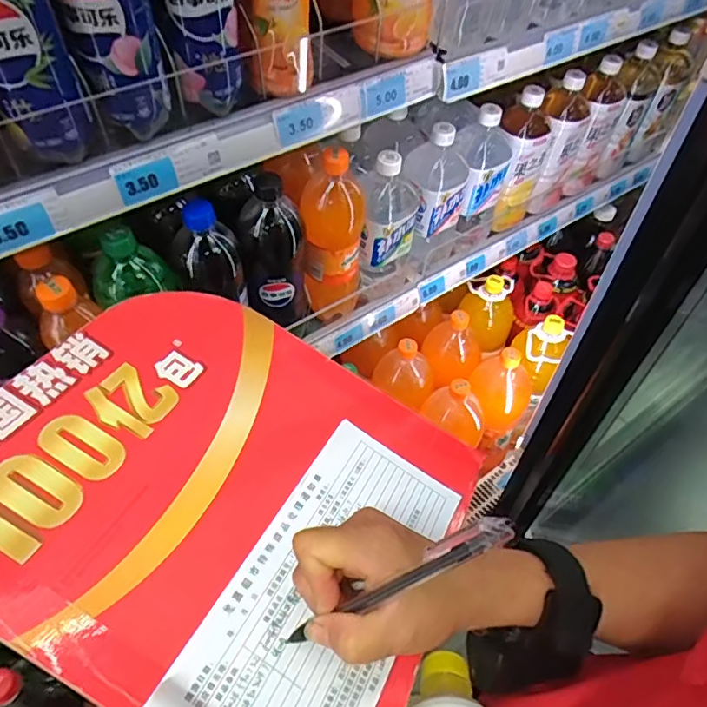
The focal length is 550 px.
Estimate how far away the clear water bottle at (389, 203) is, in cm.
75.7
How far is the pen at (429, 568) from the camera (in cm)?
26.7
